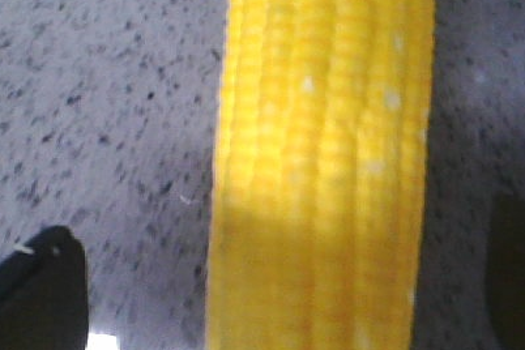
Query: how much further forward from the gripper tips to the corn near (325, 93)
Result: 0.027 m
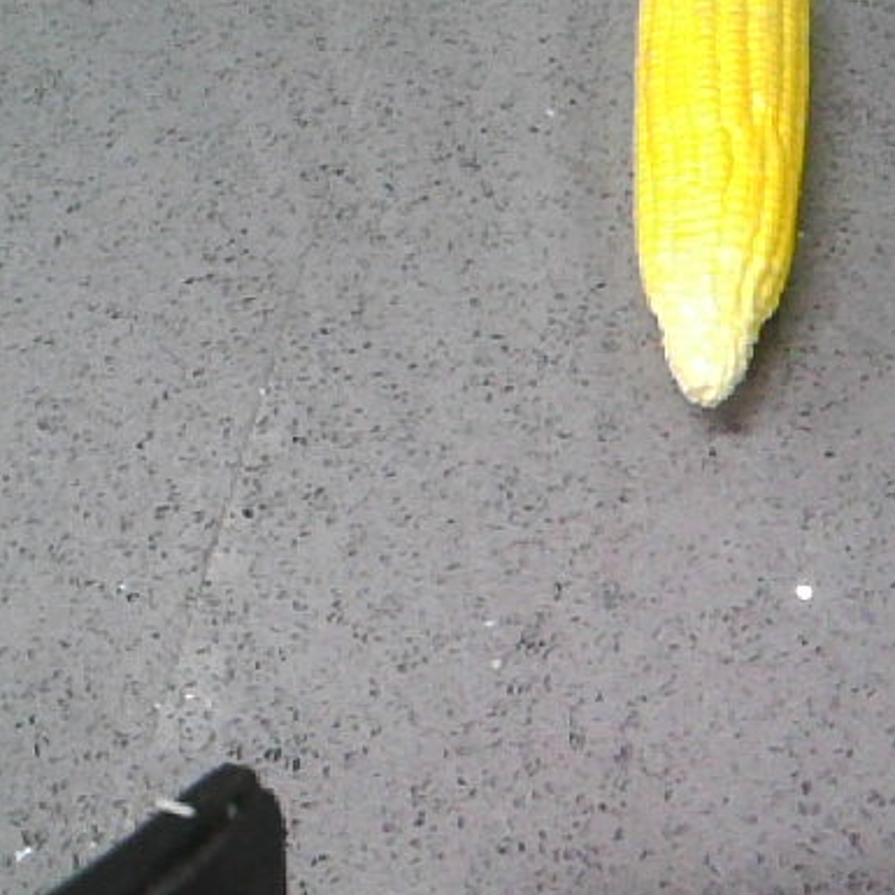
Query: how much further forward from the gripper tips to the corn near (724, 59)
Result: 0.238 m
